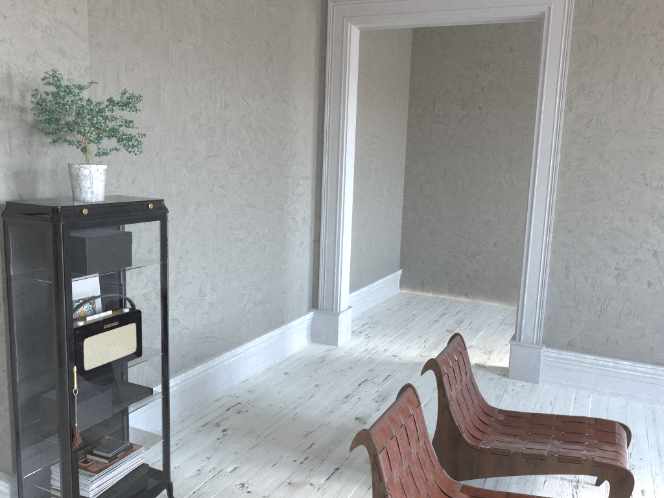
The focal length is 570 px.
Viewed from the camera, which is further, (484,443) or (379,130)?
(379,130)

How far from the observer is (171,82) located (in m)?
3.33

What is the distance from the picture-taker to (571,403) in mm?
4126

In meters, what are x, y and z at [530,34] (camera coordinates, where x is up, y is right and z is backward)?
(2.40, 1.93, -6.40)

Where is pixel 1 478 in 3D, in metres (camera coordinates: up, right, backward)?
(-0.96, -1.49, -2.41)

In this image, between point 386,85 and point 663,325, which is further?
point 386,85

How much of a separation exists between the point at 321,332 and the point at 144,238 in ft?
9.66

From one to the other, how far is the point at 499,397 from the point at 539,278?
37.4 inches

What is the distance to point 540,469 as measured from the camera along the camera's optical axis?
2.69 metres

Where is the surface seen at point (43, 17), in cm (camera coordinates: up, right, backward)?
(95, -128, -235)

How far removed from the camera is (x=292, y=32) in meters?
4.47

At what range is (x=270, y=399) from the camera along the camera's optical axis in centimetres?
399

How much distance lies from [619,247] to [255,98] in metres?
2.83

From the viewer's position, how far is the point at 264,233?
14.4ft

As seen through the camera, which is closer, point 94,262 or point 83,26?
point 94,262

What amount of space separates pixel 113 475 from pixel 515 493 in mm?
1673

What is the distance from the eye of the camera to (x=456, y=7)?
4377mm

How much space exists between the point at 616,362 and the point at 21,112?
4027 mm

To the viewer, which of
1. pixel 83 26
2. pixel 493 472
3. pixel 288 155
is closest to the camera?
pixel 83 26

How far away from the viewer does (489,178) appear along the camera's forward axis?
6.78 metres

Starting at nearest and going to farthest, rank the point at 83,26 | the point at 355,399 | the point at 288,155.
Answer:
the point at 83,26 < the point at 355,399 < the point at 288,155

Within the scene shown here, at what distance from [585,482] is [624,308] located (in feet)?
5.05

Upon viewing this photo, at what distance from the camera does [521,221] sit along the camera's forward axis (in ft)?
22.0
